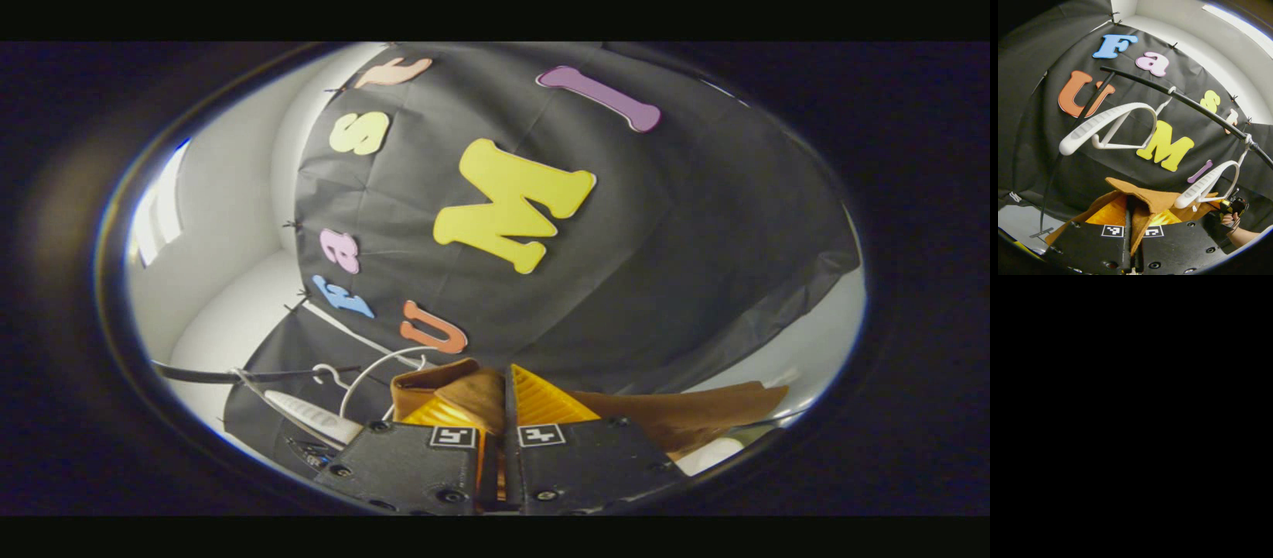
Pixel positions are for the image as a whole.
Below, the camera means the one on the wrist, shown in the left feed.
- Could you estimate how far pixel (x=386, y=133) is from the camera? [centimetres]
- ~50.0 centimetres
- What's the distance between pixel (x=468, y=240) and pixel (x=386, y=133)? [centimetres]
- ~44.0 centimetres
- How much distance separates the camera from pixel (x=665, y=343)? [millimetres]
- ~797 millimetres
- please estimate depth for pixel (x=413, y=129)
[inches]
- ~18.8 inches
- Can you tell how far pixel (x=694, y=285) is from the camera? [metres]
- ~0.580 metres
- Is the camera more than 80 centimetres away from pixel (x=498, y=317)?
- yep
